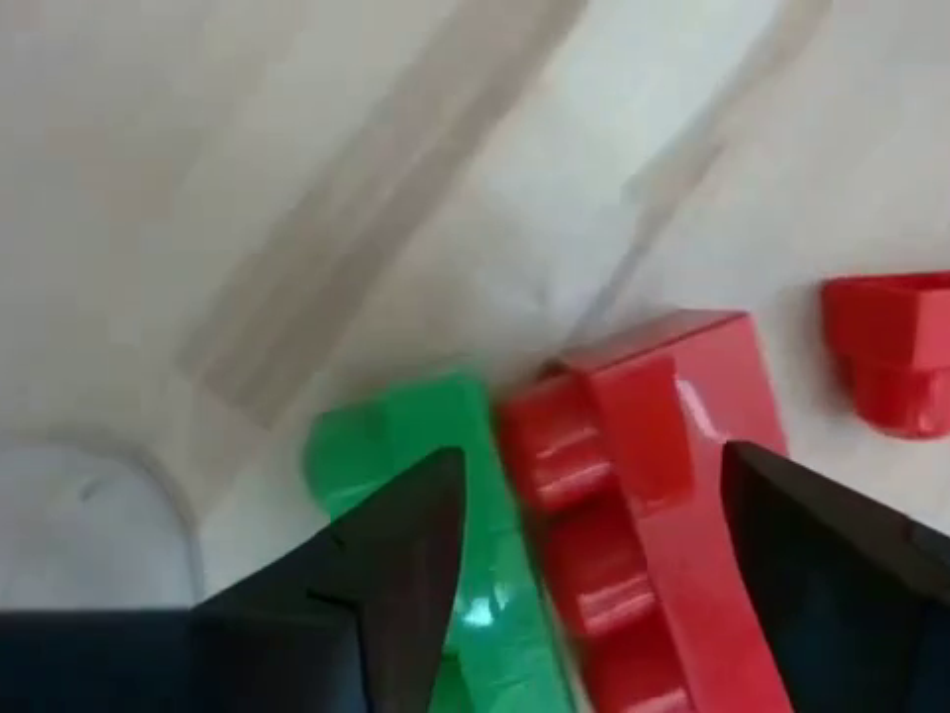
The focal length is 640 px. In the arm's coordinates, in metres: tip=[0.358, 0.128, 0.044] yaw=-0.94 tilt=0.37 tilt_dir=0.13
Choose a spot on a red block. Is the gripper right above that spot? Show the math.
Red block: pixel (650, 517)
Spot straight below the gripper: (558, 447)
Gap right in the picture ~ 0.019 m
Gap up in the picture ~ -0.015 m
Picture right, in the arm's axes = (cos(yaw), sin(yaw)) = (cos(-0.94), sin(-0.94)) = (0.590, -0.808)
Picture up, in the arm's axes = (-sin(yaw), cos(yaw)) = (0.808, 0.590)
Move = gap right * picture right + gap up * picture up = 0.019 * (0.590, -0.808) + (-0.015) * (0.808, 0.590) = (-0.001, -0.024) m
Goal = tip + move = (0.358, 0.128) + (-0.001, -0.024) = (0.357, 0.104) m
Distance to move = sqrt((-0.001)**2 + (-0.024)**2) = 0.024 m
Lined up (within 0.02 m)? 0.024 >= 0.02, so no
